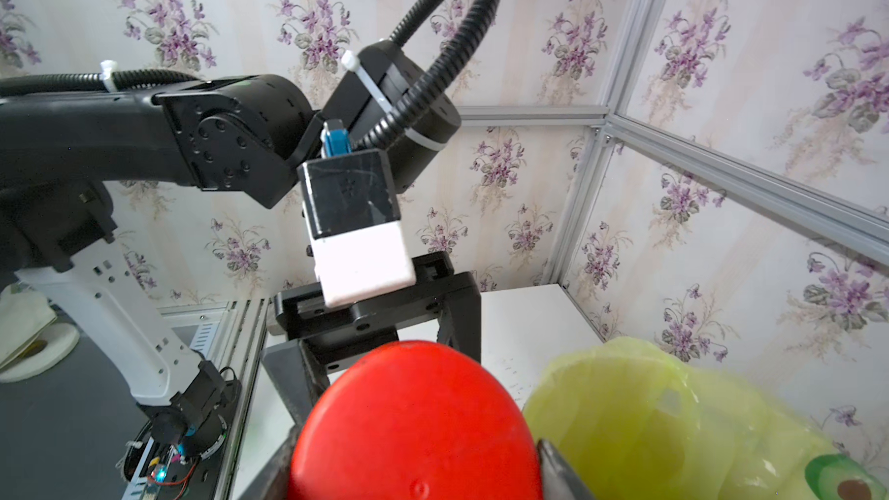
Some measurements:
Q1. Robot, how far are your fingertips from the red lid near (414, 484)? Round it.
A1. 2 centimeters

